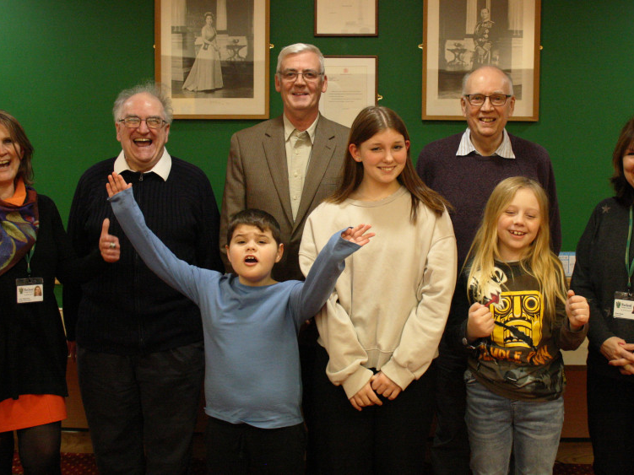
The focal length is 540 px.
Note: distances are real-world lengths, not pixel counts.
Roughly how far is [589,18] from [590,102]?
0.46 m

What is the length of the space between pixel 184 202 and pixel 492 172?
4.07 feet

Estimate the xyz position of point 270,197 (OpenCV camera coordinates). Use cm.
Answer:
(-19, -17, 223)

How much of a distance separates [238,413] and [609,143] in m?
2.58

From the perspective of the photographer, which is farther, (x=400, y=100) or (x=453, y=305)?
(x=400, y=100)

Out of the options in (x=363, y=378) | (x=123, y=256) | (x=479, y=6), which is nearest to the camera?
(x=363, y=378)

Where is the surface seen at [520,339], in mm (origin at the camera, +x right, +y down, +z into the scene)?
(689, 346, 1815)

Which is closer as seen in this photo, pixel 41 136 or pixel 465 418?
pixel 465 418

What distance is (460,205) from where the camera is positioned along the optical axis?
2154 millimetres

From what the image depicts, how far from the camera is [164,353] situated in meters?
2.07

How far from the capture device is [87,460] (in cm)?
306

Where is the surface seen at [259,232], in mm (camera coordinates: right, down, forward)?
(-194, -17, 1839)

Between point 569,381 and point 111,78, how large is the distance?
3043 mm

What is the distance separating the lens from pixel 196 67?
10.2 feet

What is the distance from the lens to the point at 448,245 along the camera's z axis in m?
1.83

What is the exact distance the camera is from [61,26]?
318 cm

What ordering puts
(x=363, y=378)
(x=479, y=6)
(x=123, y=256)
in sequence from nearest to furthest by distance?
(x=363, y=378)
(x=123, y=256)
(x=479, y=6)

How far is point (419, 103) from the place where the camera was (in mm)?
3099

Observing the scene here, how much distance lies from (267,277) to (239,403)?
1.40 ft

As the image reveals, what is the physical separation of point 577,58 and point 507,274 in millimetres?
1804

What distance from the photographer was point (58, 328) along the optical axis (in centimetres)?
209

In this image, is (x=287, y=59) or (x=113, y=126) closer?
(x=287, y=59)

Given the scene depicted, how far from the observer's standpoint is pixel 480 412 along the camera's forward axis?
1871 mm
